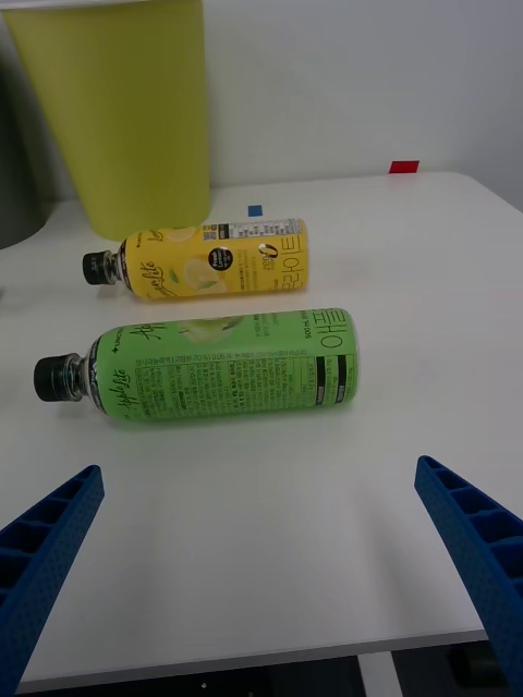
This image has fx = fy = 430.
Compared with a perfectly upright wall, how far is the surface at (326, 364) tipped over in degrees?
31
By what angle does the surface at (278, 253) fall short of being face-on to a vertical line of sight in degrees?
63
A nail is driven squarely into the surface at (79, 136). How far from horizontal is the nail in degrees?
8
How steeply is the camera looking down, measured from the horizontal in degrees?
39
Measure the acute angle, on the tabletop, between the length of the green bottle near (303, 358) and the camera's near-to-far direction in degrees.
88
